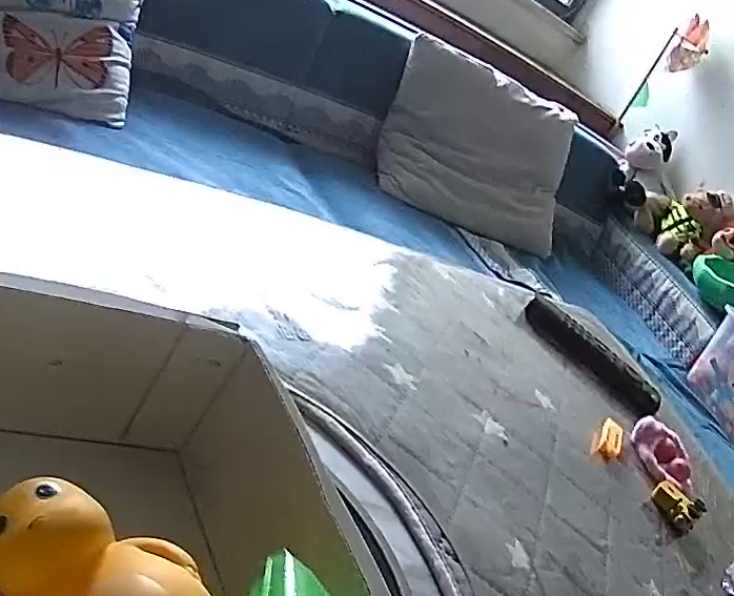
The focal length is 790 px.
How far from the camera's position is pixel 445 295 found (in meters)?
0.663

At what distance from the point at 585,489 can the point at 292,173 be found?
1328 mm

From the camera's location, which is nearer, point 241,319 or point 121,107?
point 241,319

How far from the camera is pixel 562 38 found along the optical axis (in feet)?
9.603

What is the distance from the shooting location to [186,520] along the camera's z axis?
30.1cm

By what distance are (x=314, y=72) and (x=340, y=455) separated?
1660mm

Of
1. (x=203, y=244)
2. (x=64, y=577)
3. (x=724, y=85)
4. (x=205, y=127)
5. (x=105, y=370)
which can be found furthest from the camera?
(x=724, y=85)

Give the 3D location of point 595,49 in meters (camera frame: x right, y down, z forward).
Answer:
(0.912, -0.993, 2.887)

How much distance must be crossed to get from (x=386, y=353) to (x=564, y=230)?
1.961 meters

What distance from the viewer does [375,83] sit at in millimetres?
1998

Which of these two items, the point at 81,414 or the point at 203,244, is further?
the point at 203,244

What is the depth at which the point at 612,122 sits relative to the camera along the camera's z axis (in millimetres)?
2742

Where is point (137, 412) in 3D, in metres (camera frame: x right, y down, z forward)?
(-0.093, 0.046, 0.305)

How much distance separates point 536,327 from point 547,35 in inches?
97.16

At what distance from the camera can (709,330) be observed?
2067 mm

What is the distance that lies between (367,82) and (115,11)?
0.735m

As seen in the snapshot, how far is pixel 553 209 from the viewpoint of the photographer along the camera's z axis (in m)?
2.226

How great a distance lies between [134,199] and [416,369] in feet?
0.725

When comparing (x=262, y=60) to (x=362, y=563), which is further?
(x=262, y=60)

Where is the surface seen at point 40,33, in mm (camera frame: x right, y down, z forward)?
(-593, -530, 1343)

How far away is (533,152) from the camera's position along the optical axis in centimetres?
215.5

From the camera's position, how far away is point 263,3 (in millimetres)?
1793

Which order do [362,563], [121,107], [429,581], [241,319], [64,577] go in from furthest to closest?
1. [121,107]
2. [241,319]
3. [429,581]
4. [362,563]
5. [64,577]
